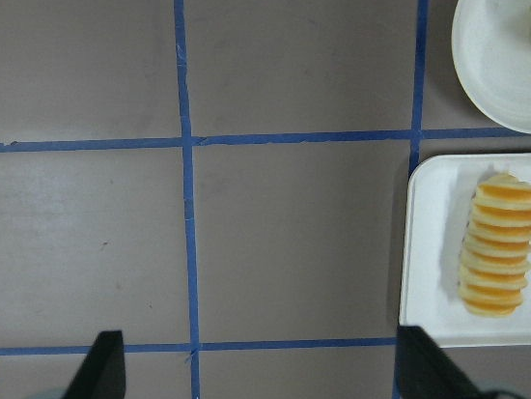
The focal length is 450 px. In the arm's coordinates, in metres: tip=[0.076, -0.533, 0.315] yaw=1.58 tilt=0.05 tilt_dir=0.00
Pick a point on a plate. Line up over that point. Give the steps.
Plate: pixel (490, 32)
Going straight down, the gripper lands at: (236, 184)
Gap right in the image ~ 0.251 m
Gap up in the image ~ 0.149 m
Image right, in the arm's axes = (cos(yaw), sin(yaw)) = (cos(1.58), sin(1.58)) = (-0.009, 1.000)
Image up, in the arm's axes = (-sin(yaw), cos(yaw)) = (-1.000, -0.009)
Move = gap right * image right + gap up * image up = 0.251 * (-0.009, 1.000) + 0.149 * (-1.000, -0.009) = (-0.151, 0.250) m
Goal = tip + move = (0.076, -0.533) + (-0.151, 0.250) = (-0.075, -0.283) m
Length of the move = sqrt((-0.151)**2 + 0.250**2) = 0.292 m
Lined up already (within 0.02 m)? 0.292 >= 0.02, so no
